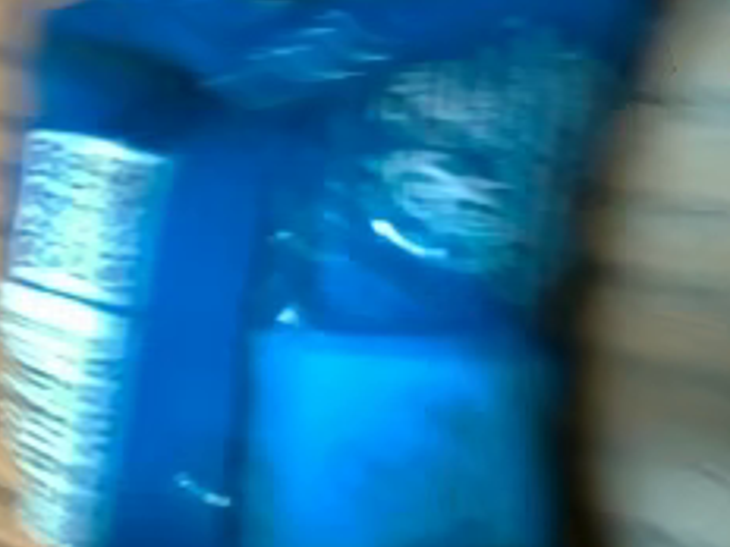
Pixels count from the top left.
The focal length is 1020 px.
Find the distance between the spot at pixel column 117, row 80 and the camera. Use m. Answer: 0.089
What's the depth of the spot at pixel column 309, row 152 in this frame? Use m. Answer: 0.086
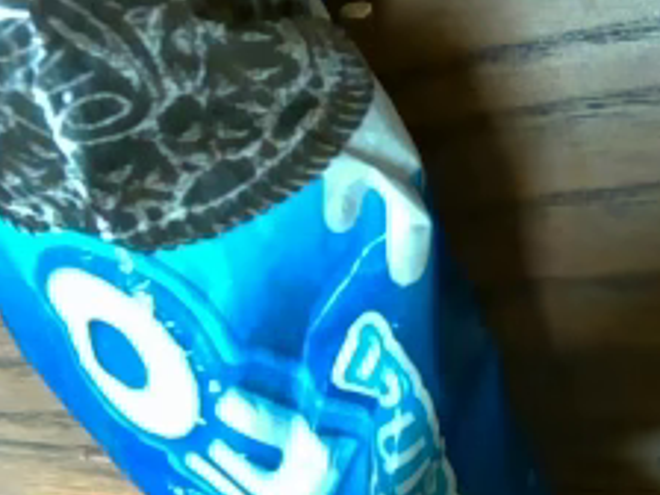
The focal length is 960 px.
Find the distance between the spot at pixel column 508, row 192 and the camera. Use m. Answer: 0.098
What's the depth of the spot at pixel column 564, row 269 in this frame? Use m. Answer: 0.098
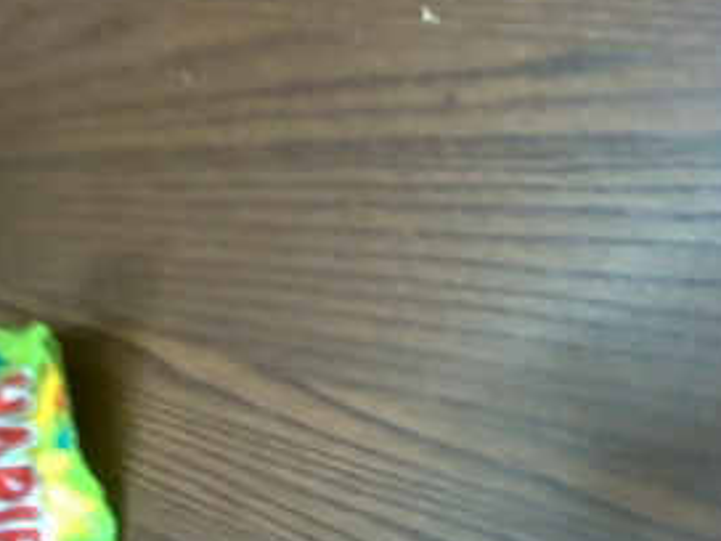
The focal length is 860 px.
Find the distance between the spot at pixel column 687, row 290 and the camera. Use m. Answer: 0.250
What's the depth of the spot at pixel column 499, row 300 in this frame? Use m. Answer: 0.271
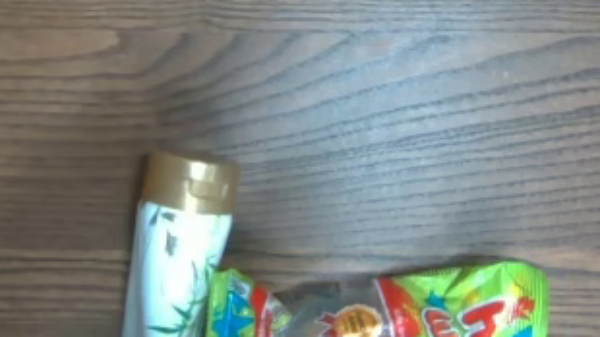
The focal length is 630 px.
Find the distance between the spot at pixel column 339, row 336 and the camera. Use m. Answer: 0.316
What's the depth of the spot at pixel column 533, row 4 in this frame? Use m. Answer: 0.358
